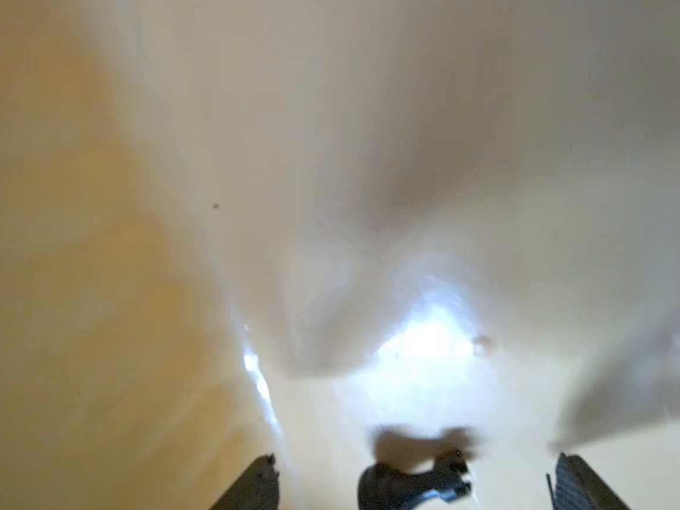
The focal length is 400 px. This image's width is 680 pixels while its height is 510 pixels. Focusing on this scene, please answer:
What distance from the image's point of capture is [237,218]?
0.335ft

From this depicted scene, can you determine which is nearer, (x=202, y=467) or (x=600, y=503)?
(x=600, y=503)

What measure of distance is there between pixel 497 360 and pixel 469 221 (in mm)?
34

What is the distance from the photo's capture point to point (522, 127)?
7.0 cm

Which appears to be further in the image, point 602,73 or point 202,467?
point 202,467

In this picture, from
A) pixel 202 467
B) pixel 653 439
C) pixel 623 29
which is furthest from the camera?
pixel 202 467

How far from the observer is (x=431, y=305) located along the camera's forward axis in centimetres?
9.1

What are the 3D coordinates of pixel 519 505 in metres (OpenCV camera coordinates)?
(0.052, 0.067, 0.107)

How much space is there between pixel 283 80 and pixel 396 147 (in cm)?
2.6

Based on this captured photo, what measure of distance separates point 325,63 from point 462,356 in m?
0.068

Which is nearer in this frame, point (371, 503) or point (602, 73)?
point (602, 73)

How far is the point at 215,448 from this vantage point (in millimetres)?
111

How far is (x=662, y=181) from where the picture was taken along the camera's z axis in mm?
64

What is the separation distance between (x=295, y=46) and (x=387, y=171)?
2.9 centimetres

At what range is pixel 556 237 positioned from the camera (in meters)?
0.074

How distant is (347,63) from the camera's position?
0.078 meters

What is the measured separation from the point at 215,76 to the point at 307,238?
37 mm

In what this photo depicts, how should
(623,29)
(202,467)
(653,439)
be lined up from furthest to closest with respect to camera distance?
1. (202,467)
2. (653,439)
3. (623,29)

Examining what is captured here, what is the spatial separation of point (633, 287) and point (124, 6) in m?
0.117

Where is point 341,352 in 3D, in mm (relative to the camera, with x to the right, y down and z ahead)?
(2, 24, 105)

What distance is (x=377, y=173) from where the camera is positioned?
0.276 feet

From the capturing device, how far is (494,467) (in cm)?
10.4

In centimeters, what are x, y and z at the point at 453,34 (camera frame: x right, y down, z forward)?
(2.1, -3.7, 6.9)
